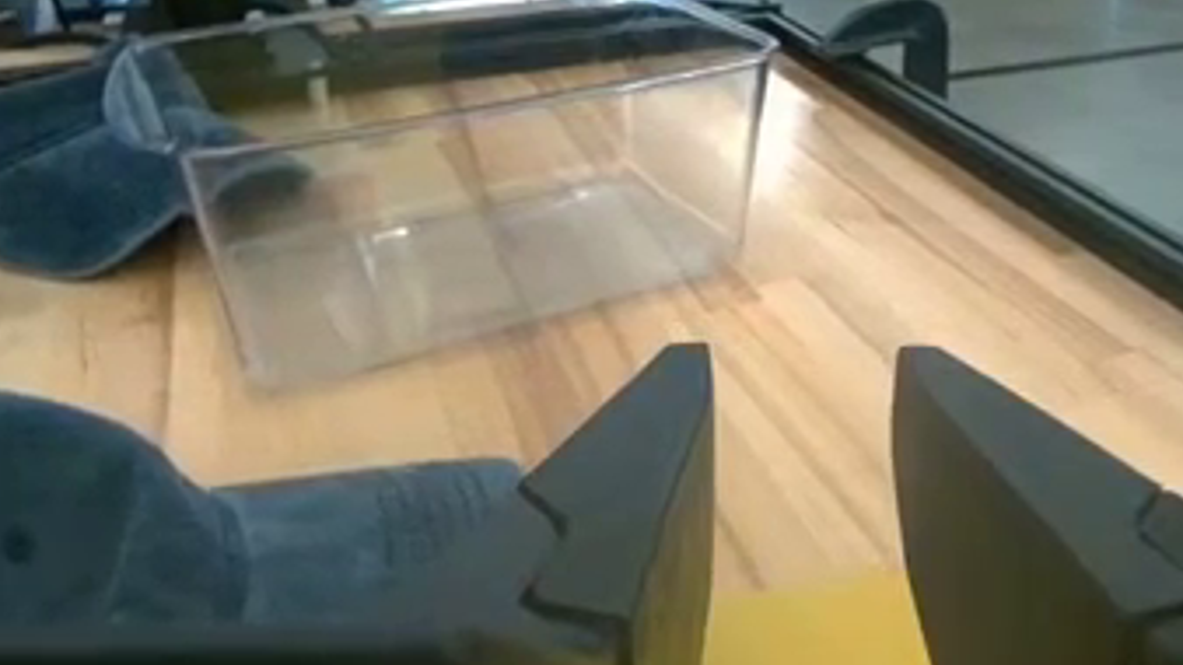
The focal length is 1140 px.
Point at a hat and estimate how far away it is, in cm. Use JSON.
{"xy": [33, 173], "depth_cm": 49.2}
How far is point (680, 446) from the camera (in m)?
0.081
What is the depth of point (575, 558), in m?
0.065
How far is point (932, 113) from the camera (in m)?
0.649
